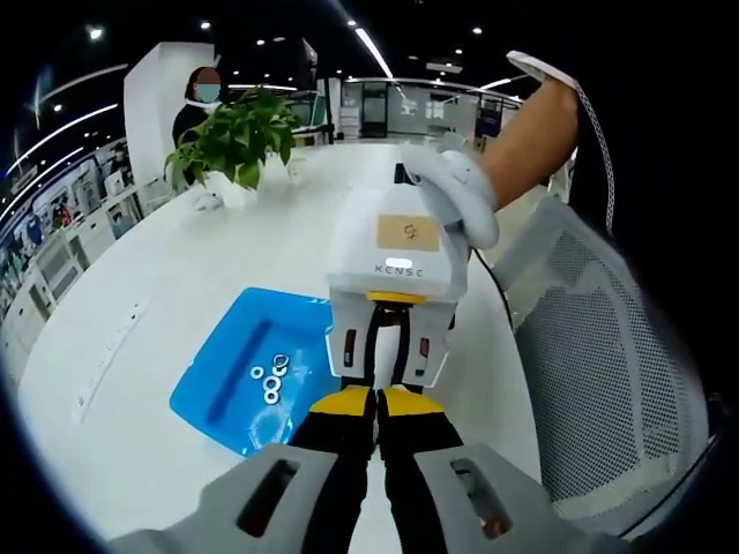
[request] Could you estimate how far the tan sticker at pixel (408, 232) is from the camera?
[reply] 9.8 cm or so.
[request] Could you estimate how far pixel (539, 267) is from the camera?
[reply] 30.8 cm or so.
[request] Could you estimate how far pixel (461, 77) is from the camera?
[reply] 407.0 cm or so.
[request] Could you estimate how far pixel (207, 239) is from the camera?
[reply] 46.1 cm or so.
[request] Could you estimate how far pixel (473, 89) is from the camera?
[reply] 423.3 cm or so.
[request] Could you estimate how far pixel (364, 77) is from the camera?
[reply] 462.9 cm or so.
